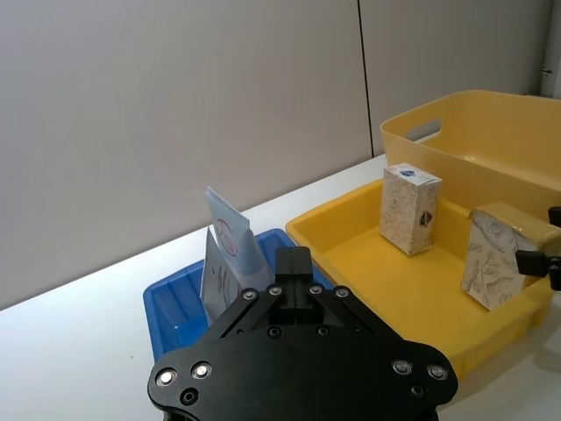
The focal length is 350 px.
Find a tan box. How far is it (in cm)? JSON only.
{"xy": [409, 192], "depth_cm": 39.6}
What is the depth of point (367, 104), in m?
0.650
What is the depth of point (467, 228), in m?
0.385
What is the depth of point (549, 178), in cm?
49.7
